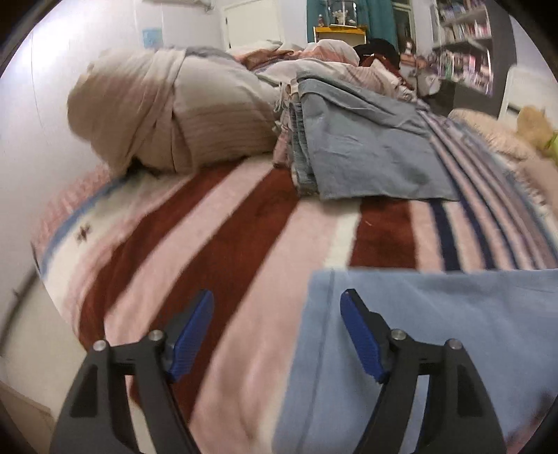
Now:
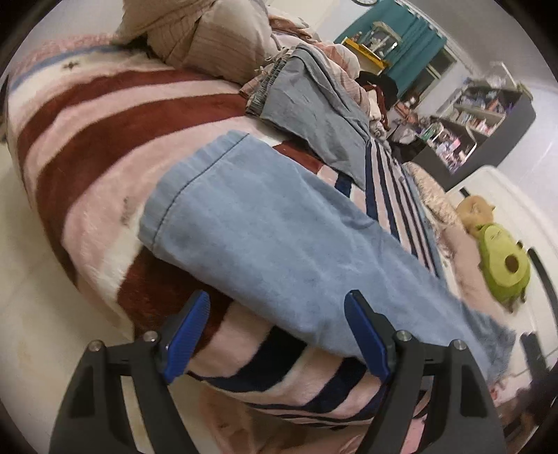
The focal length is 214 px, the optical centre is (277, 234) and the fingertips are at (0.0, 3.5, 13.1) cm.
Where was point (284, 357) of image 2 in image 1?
out of view
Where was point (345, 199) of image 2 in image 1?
[465, 278]
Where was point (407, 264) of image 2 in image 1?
[530, 285]
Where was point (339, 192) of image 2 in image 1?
[456, 274]
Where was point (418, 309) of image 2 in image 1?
out of view
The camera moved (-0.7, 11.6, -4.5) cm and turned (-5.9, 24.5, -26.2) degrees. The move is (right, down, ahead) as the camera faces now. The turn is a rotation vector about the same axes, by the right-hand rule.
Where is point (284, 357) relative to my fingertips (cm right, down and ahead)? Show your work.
In image 1: out of view, so can't triangulate
Depth ≈ 14.2 cm
Right of the camera ≈ 0.6 cm
Down from the camera ≈ 9.2 cm
From the fingertips = (right, down, depth) − fingertips = (0.6, 9.2, 14.2) − (0.0, 3.5, 13.1) = (0.6, 5.7, 1.1) cm
Would the fingertips close on that exact spot? no
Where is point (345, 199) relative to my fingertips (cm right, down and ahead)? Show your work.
In image 1: (465, 278)
Lens distortion: too large to triangulate
Depth ≈ 23.3 cm
Right of the camera ≈ 7.8 cm
Down from the camera ≈ -4.0 cm
From the fingertips = (right, down, depth) − fingertips = (7.8, -4.0, 23.3) − (0.0, 3.5, 13.1) = (7.8, -7.5, 10.2) cm
Would the fingertips close on that exact spot? no
